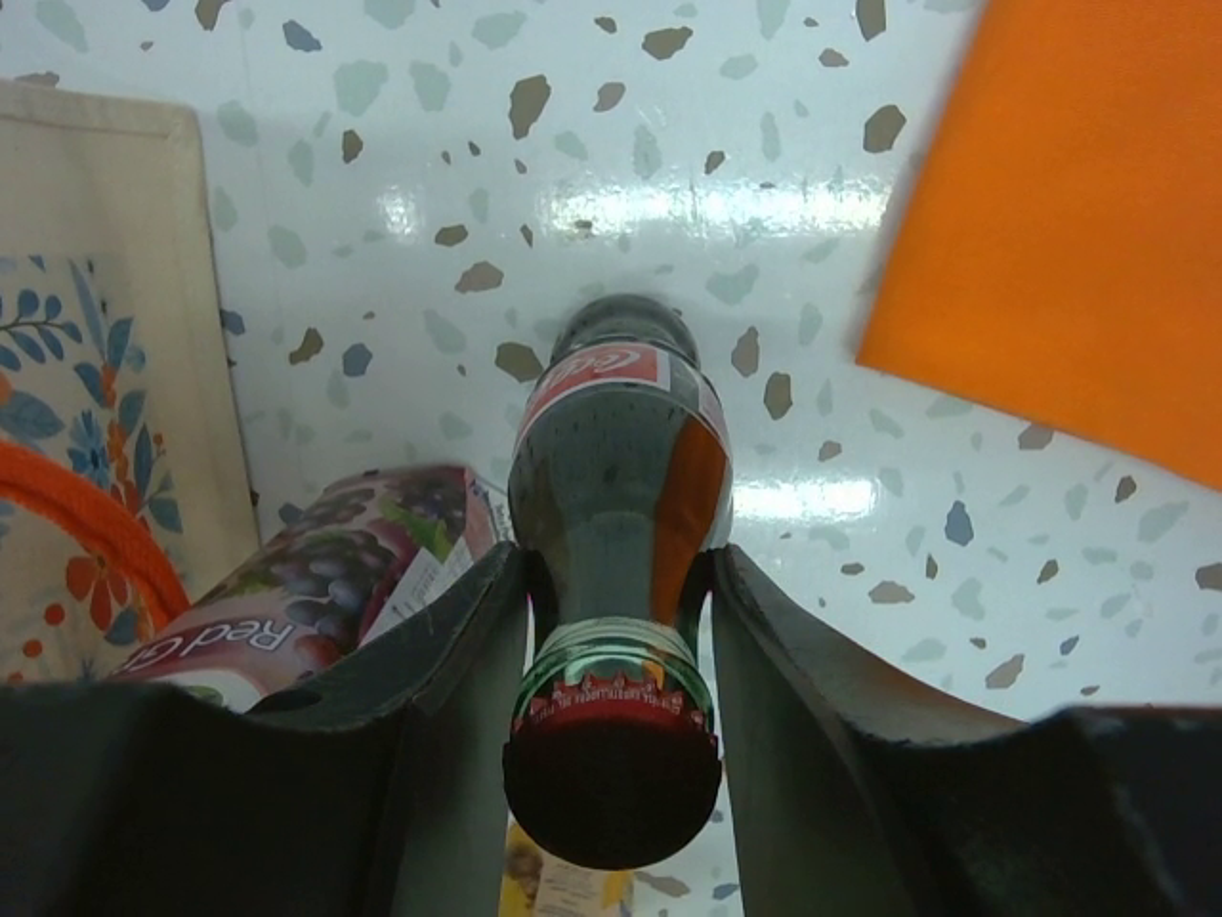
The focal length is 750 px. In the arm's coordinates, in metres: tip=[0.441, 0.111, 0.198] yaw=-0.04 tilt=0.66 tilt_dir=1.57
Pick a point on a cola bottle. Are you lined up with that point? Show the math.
Cola bottle: pixel (621, 453)
Where the gripper would land if lowered vertically: (618, 560)
Gap right in the image ~ -0.001 m
Gap up in the image ~ 0.019 m
Image right, in the arm's axes = (cos(yaw), sin(yaw)) = (cos(-0.04), sin(-0.04)) = (0.999, -0.040)
Image up, in the arm's axes = (-sin(yaw), cos(yaw)) = (0.040, 0.999)
Move = gap right * image right + gap up * image up = -0.001 * (0.999, -0.040) + 0.019 * (0.040, 0.999) = (0.000, 0.019) m
Goal = tip + move = (0.441, 0.111) + (0.000, 0.019) = (0.441, 0.130) m
Length of the move = sqrt(0.000**2 + 0.019**2) = 0.019 m
Lined up (within 0.02 m)? 0.019 < 0.02, so yes
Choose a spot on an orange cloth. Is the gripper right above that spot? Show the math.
Orange cloth: pixel (1051, 295)
Where the gripper would land if lowered vertically: (618, 560)
Gap right in the image ~ 0.158 m
Gap up in the image ~ 0.054 m
Image right, in the arm's axes = (cos(yaw), sin(yaw)) = (cos(-0.04), sin(-0.04)) = (0.999, -0.040)
Image up, in the arm's axes = (-sin(yaw), cos(yaw)) = (0.040, 0.999)
Move = gap right * image right + gap up * image up = 0.158 * (0.999, -0.040) + 0.054 * (0.040, 0.999) = (0.160, 0.048) m
Goal = tip + move = (0.441, 0.111) + (0.160, 0.048) = (0.601, 0.159) m
Length of the move = sqrt(0.160**2 + 0.048**2) = 0.167 m
Lined up (within 0.02 m)? 0.167 >= 0.02, so no
